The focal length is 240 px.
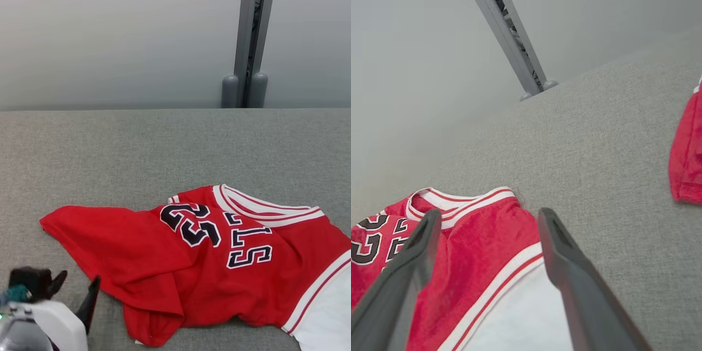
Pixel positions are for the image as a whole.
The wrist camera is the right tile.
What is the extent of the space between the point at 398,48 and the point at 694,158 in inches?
27.00

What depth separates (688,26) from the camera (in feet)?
1.84

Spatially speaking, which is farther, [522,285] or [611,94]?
[611,94]

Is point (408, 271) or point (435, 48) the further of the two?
point (435, 48)

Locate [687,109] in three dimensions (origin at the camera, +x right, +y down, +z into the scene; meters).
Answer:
(0.138, -0.057, 0.230)

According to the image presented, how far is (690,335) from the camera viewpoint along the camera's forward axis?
138mm

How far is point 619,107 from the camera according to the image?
0.905 feet

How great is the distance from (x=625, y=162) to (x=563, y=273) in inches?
6.58

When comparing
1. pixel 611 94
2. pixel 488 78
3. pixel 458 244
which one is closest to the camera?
pixel 458 244

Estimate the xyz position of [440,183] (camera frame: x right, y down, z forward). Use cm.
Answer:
(-12.6, 1.1, 33.8)

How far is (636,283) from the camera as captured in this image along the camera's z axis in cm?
16.1

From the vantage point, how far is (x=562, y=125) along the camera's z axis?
11.76 inches

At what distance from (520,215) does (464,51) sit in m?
0.54

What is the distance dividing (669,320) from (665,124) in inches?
6.26

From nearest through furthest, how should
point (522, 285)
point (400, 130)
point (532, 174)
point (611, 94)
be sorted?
point (522, 285)
point (532, 174)
point (611, 94)
point (400, 130)

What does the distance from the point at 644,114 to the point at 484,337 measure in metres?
0.24

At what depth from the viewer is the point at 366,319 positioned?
0.171ft

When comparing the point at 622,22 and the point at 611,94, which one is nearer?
the point at 611,94

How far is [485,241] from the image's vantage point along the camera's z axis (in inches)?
8.32

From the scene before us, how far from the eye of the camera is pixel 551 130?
30.2 centimetres

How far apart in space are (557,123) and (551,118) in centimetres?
1.7

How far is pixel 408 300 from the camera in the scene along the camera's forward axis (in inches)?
2.54

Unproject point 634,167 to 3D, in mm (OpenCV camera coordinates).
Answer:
(88, -6, 214)
